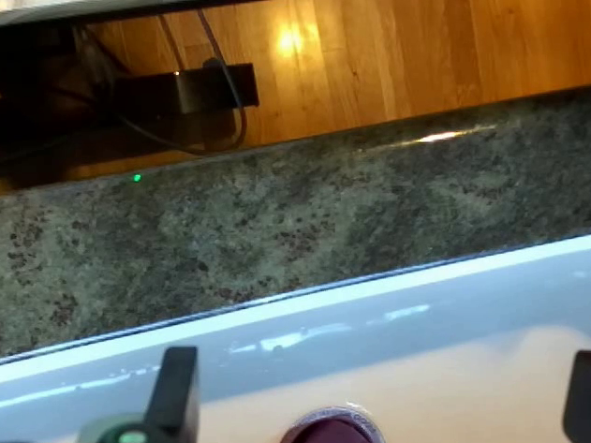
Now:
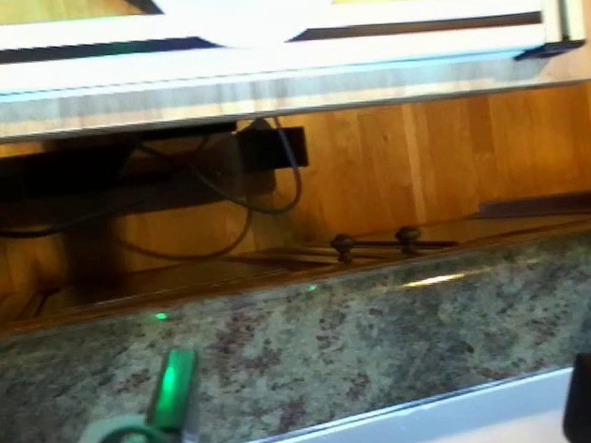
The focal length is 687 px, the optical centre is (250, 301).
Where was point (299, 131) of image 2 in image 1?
[247, 68]
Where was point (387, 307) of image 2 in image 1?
[94, 220]
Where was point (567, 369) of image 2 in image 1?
[331, 289]
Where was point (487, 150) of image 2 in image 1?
[472, 81]
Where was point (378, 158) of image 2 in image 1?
[348, 96]
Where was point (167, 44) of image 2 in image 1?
out of view
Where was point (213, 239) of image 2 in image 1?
hidden
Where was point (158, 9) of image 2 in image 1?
out of view
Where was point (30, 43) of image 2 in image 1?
out of view
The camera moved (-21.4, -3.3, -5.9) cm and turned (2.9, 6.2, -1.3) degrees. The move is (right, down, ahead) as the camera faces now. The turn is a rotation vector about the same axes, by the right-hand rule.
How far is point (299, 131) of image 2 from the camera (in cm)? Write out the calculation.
Same point in image 1: (247, 68)
Lens distortion: small
With the camera's turn undone = (247, 68) rotated by (-2.9, -6.2, 1.3) degrees = (178, 104)
Disparity in x = 178 − 299 = -121 px
Pixels from centre = 178 − 250 = -72 px
Depth = (focal length × move right − pixels from centre × move ahead) / disparity = (687 × (-21.4) − (-72) × (-5.9)) / (-121) = (-14701.8 − 424.8) / (-121) = -15126.6 / (-121) = 125.0 cm
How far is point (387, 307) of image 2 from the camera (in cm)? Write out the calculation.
Same point in image 1: (94, 220)
Lens distortion: small
With the camera's turn undone = (94, 220) rotated by (-2.9, -6.2, 1.3) degrees = (16, 249)
Disparity in x = 16 − 387 = -371 px
Pixels from centre = 16 − 250 = -234 px
Depth = (focal length × move right − pixels from centre × move ahead) / disparity = (687 × (-21.4) − (-234) × (-5.9)) / (-371) = (-14701.8 − 1380.6) / (-371) = -16082.4 / (-371) = 43.3 cm
